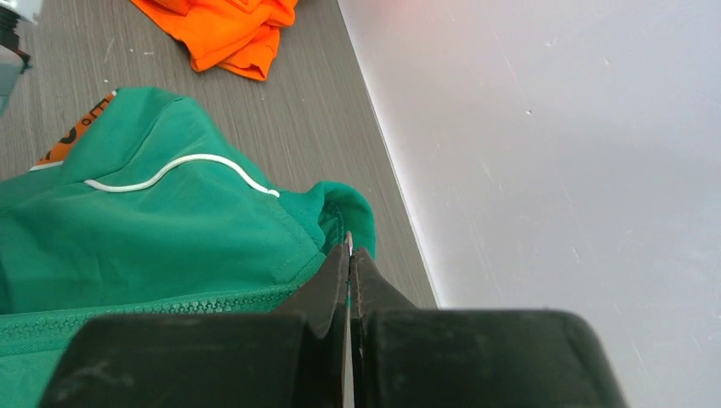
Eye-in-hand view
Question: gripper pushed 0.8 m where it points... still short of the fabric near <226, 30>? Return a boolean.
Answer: false

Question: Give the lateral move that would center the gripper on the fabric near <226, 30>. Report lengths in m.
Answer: 0.160 m left

